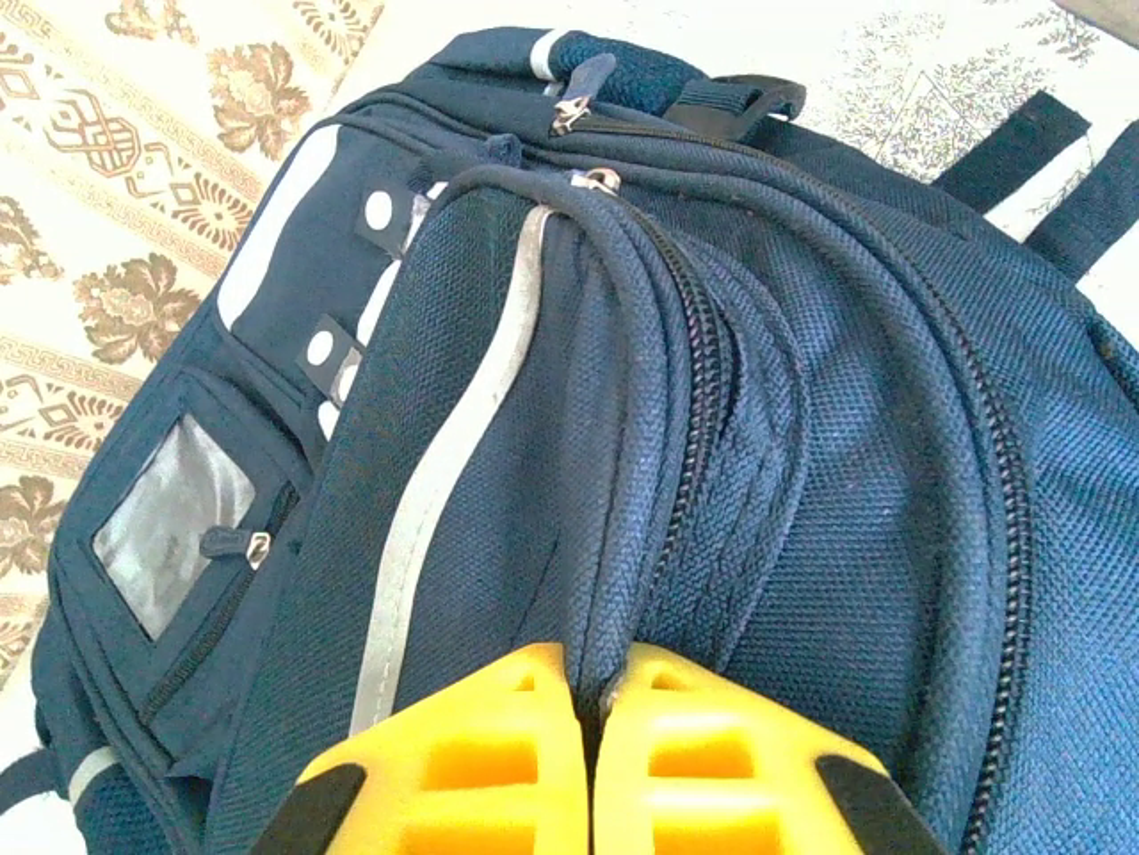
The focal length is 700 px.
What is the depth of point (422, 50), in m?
0.400
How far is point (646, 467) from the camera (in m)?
0.086
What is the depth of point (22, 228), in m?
0.332
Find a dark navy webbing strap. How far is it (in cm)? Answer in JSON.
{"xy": [1042, 129], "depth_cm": 26.4}
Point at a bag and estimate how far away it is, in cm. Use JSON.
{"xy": [741, 316], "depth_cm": 10.5}
